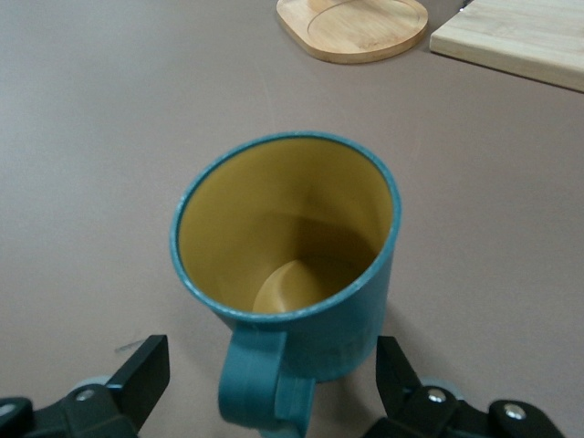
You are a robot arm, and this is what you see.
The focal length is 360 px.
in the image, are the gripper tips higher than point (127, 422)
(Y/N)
Y.

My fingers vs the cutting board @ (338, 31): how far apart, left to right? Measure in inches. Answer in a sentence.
Seen from the wrist camera, the cutting board @ (338, 31) is offset from the fingertips by 2.2 in right.

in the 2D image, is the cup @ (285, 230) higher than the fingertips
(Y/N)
Y.

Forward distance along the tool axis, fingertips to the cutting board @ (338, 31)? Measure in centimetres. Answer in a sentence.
Measured along the approach axis, the fingertips are short of the cutting board @ (338, 31) by 24.1 cm.

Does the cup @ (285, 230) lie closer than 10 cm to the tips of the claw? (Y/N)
Y

